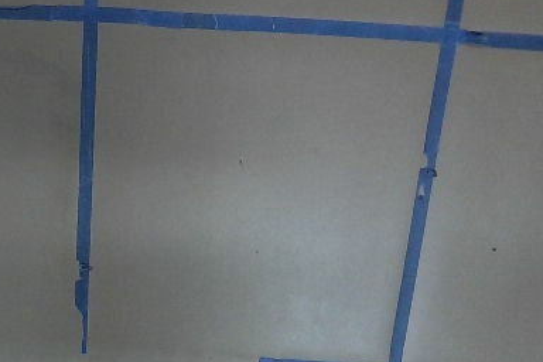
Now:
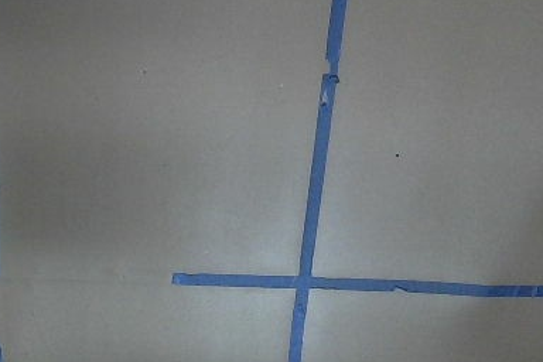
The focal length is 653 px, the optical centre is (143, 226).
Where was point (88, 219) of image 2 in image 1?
[177, 302]
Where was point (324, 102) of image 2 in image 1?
[421, 195]
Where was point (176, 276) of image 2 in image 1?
[262, 360]
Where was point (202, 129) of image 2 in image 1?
[296, 218]
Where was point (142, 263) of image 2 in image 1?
[228, 347]
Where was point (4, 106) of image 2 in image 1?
[102, 191]
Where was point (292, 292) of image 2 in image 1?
out of view
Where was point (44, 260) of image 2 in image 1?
[132, 340]
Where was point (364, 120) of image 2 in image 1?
[460, 214]
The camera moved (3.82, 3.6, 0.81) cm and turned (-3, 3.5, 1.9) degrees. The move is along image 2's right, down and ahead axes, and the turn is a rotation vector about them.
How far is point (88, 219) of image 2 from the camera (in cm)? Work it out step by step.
In image 1: (177, 302)
Lens distortion: small
Corrected for the turn = (177, 302) rotated by (3, -3.5, -1.9) degrees = (139, 267)
Parallax in x = 139 - 88 = 51 px
Pixels from centre = 139 - 143 = -4 px
Depth = (focal length * move right - pixels from centre * move ahead) / parallax = (653 * 3.82 - (-4) * 0.81) / 51 = (2494.46 - (-3.24)) / 51 = 2497.7 / 51 = 49.0 cm
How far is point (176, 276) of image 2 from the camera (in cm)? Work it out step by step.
In image 1: (262, 360)
Lens distortion: small
Corrected for the turn = (262, 360) rotated by (3, -3.5, -1.9) degrees = (224, 320)
Parallax in x = 224 - 176 = 48 px
Pixels from centre = 224 - 143 = 81 px
Depth = (focal length * move right - pixels from centre * move ahead) / parallax = (653 * 3.82 - 81 * 0.81) / 48 = (2494.46 - 65.61) / 48 = 2428.85 / 48 = 50.6 cm
